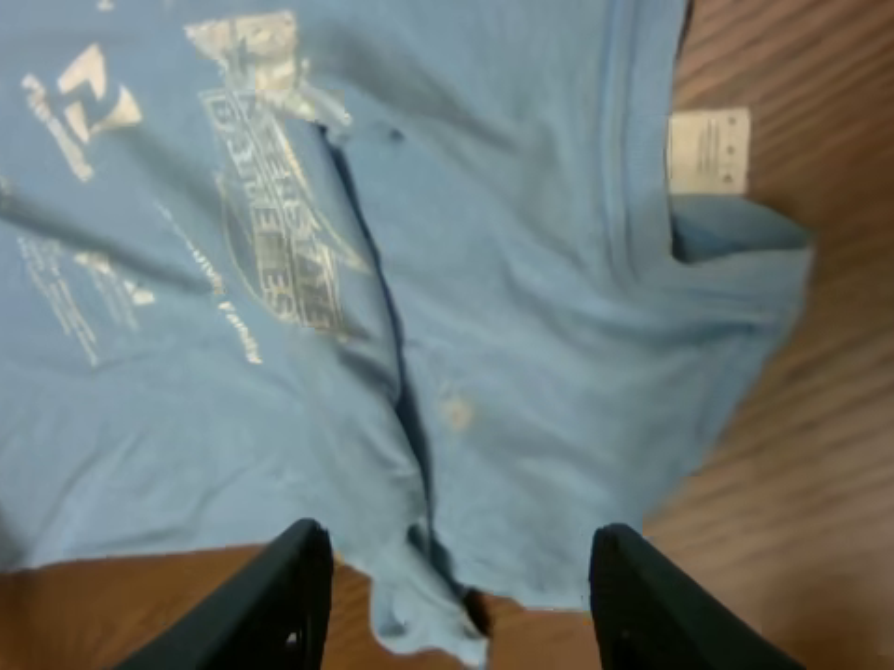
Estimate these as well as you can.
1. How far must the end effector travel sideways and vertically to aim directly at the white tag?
right by 0.080 meters, up by 0.050 meters
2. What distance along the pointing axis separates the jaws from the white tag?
0.131 meters
